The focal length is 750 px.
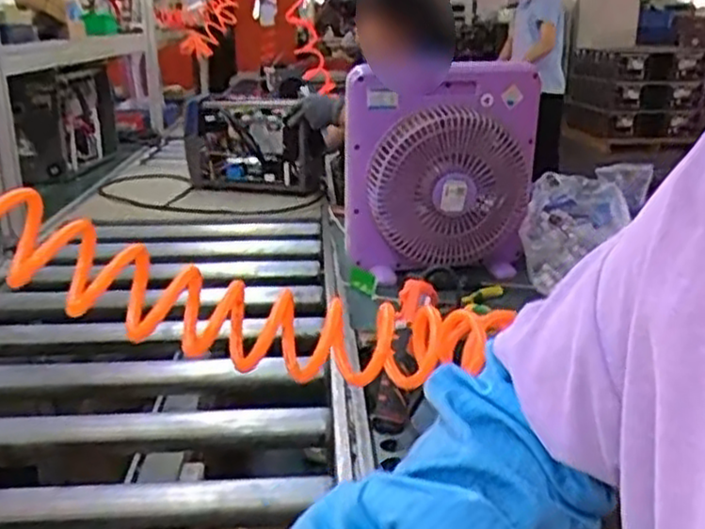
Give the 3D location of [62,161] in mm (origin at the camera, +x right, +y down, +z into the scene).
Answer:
(-782, -278, 2024)

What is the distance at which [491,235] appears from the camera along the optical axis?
1.257 metres

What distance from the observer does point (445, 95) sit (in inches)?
48.63

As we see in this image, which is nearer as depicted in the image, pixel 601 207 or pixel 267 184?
pixel 601 207

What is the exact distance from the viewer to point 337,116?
206.1 cm

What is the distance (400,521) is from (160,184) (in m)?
1.779

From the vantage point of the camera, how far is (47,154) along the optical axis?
6.434 feet

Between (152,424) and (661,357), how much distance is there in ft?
2.465

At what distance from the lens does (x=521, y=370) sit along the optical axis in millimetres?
371

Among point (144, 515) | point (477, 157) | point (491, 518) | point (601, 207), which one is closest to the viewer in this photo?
point (491, 518)

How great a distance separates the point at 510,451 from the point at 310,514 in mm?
104

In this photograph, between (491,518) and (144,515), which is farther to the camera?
(144,515)

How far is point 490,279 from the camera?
1.266 m

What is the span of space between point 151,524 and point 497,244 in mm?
721

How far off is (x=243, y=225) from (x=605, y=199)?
31.05 inches

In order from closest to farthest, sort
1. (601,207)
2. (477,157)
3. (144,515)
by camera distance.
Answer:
(144,515)
(477,157)
(601,207)

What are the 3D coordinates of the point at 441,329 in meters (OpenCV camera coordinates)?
(0.064, 0.047, 0.535)

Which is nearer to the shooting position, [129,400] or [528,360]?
[528,360]

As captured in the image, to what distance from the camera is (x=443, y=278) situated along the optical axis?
1197 millimetres

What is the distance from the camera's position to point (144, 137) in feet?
8.605

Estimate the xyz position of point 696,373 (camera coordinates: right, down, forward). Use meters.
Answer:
(0.116, 0.037, 0.253)

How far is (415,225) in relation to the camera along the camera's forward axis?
1.214 metres

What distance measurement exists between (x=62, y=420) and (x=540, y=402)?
695 millimetres
